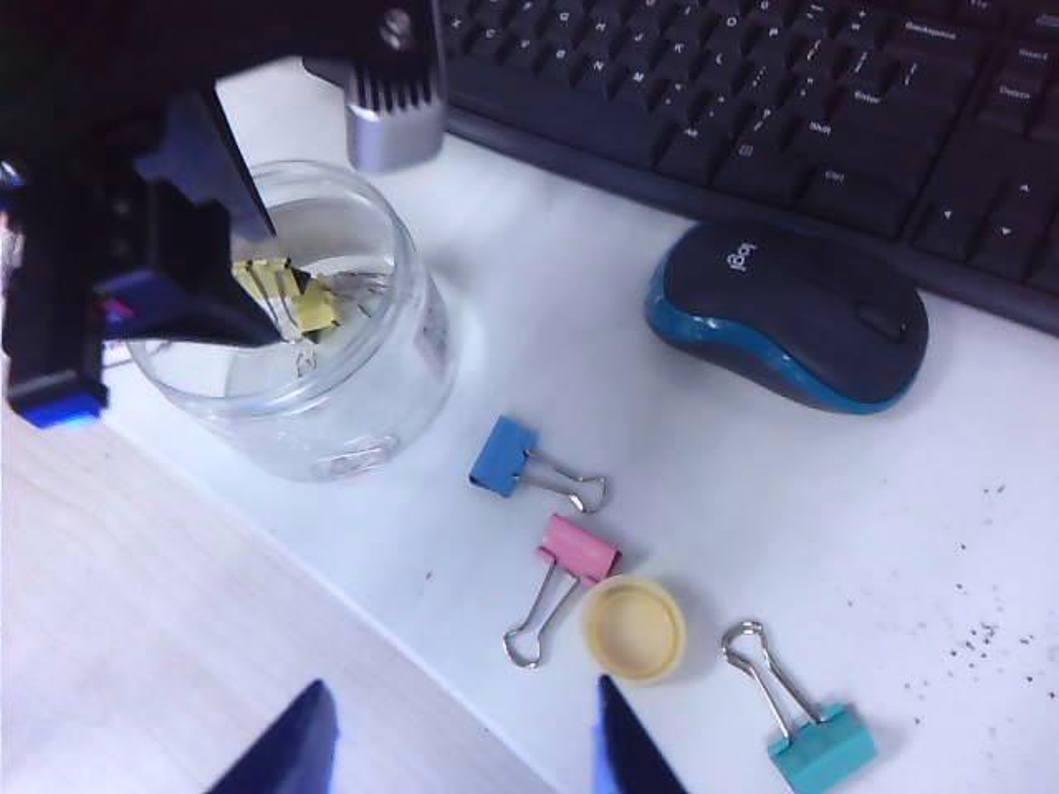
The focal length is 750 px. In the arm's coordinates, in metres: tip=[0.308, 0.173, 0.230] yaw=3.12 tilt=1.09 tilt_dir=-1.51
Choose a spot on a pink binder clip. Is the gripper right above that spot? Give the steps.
Pink binder clip: pixel (586, 558)
Going straight down, the gripper lands at: (584, 781)
Error right in the picture ≈ 0.002 m
Error up in the picture ≈ 0.065 m
Picture right, in the arm's axes = (cos(yaw), sin(yaw)) = (cos(3.12), sin(3.12)) = (-1.000, 0.022)
Picture up, in the arm's axes = (-sin(yaw), cos(yaw)) = (-0.022, -1.000)
Move = error right · picture right + error up · picture up = 0.002 · (-1.000, 0.022) + 0.065 · (-0.022, -1.000) = (-0.003, -0.065) m
Goal = tip + move = (0.308, 0.173) + (-0.003, -0.065) = (0.305, 0.108) m
Length of the move = √((-0.003)² + (-0.065)²) = 0.065 m
Lined up (within 0.02 m)? 0.065 ≥ 0.02, so no
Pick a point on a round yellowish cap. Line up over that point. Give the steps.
Round yellowish cap: pixel (634, 629)
Going straight down, the gripper lands at: (584, 781)
Error right in the picture ≈ 0.016 m
Error up in the picture ≈ 0.042 m
Picture right, in the arm's axes = (cos(yaw), sin(yaw)) = (cos(3.12), sin(3.12)) = (-1.000, 0.022)
Picture up, in the arm's axes = (-sin(yaw), cos(yaw)) = (-0.022, -1.000)
Move = error right · picture right + error up · picture up = 0.016 · (-1.000, 0.022) + 0.042 · (-0.022, -1.000) = (-0.017, -0.042) m
Goal = tip + move = (0.308, 0.173) + (-0.017, -0.042) = (0.291, 0.131) m
Length of the move = √((-0.017)² + (-0.042)²) = 0.045 m
Lined up already (within 0.02 m)? 0.045 ≥ 0.02, so no
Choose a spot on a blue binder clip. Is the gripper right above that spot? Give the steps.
Blue binder clip: pixel (498, 470)
Going straight down, the gripper lands at: (584, 781)
Error right in the picture ≈ -0.029 m
Error up in the picture ≈ 0.097 m
Picture right, in the arm's axes = (cos(yaw), sin(yaw)) = (cos(3.12), sin(3.12)) = (-1.000, 0.022)
Picture up, in the arm's axes = (-sin(yaw), cos(yaw)) = (-0.022, -1.000)
Move = error right · picture right + error up · picture up = -0.029 · (-1.000, 0.022) + 0.097 · (-0.022, -1.000) = (0.027, -0.098) m
Goal = tip + move = (0.308, 0.173) + (0.027, -0.098) = (0.335, 0.075) m
Length of the move = √(0.027² + (-0.098)²) = 0.102 m
Lined up (within 0.02 m)? 0.102 ≥ 0.02, so no
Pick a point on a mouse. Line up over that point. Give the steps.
Mouse: pixel (800, 313)
Going straight down, the gripper lands at: (584, 781)
Error right in the picture ≈ 0.076 m
Error up in the picture ≈ 0.137 m
Picture right, in the arm's axes = (cos(yaw), sin(yaw)) = (cos(3.12), sin(3.12)) = (-1.000, 0.022)
Picture up, in the arm's axes = (-sin(yaw), cos(yaw)) = (-0.022, -1.000)
Move = error right · picture right + error up · picture up = 0.076 · (-1.000, 0.022) + 0.137 · (-0.022, -1.000) = (-0.079, -0.135) m
Goal = tip + move = (0.308, 0.173) + (-0.079, -0.135) = (0.229, 0.038) m
Length of the move = √((-0.079)² + (-0.135)²) = 0.156 m
Lined up already (within 0.02 m)? 0.156 ≥ 0.02, so no
